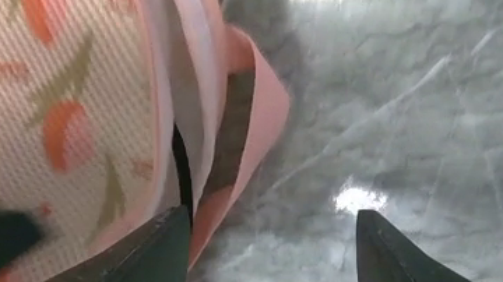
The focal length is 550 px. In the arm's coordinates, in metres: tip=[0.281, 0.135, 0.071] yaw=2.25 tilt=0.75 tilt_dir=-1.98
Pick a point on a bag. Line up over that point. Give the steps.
Bag: pixel (37, 52)
Spot straight below the gripper: (341, 169)
Offset right in the image ≈ -0.094 m
Offset up in the image ≈ 0.044 m
Image right, in the arm's axes = (cos(yaw), sin(yaw)) = (cos(2.25), sin(2.25)) = (-0.628, 0.778)
Image up, in the arm's axes = (-sin(yaw), cos(yaw)) = (-0.778, -0.628)
Move = offset right · image right + offset up · image up = -0.094 · (-0.628, 0.778) + 0.044 · (-0.778, -0.628) = (0.025, -0.101) m
Target = tip + move = (0.281, 0.135) + (0.025, -0.101) = (0.306, 0.034) m
Length of the move = √(0.025² + (-0.101)²) = 0.104 m
Already lined up (within 0.02 m)? 0.104 ≥ 0.02, so no
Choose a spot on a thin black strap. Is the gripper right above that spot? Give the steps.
Thin black strap: pixel (186, 191)
Spot straight below the gripper: (341, 169)
Offset right in the image ≈ -0.050 m
Offset up in the image ≈ -0.007 m
Image right, in the arm's axes = (cos(yaw), sin(yaw)) = (cos(2.25), sin(2.25)) = (-0.628, 0.778)
Image up, in the arm's axes = (-sin(yaw), cos(yaw)) = (-0.778, -0.628)
Move = offset right · image right + offset up · image up = -0.050 · (-0.628, 0.778) + (-0.007) · (-0.778, -0.628) = (0.037, -0.035) m
Target = tip + move = (0.281, 0.135) + (0.037, -0.035) = (0.318, 0.100) m
Length of the move = √(0.037² + (-0.035)²) = 0.051 m
Lined up (within 0.02 m)? 0.051 ≥ 0.02, so no
